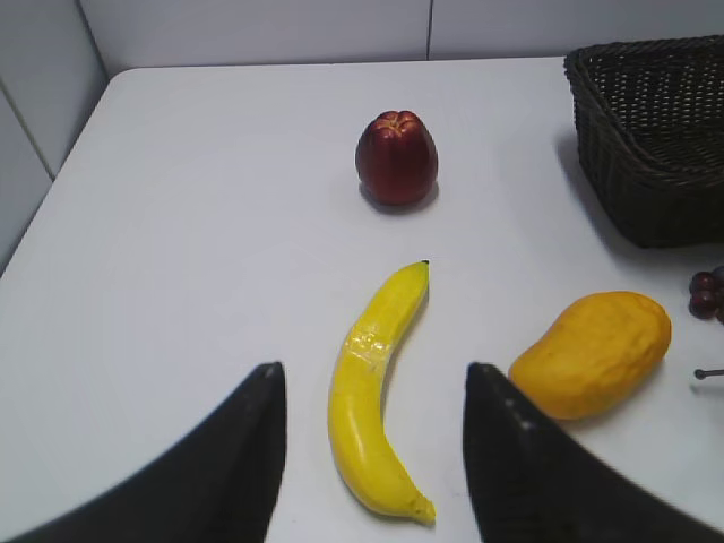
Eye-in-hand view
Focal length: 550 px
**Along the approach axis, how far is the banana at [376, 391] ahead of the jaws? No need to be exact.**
0.19 metres.

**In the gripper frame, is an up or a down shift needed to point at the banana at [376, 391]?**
Down.

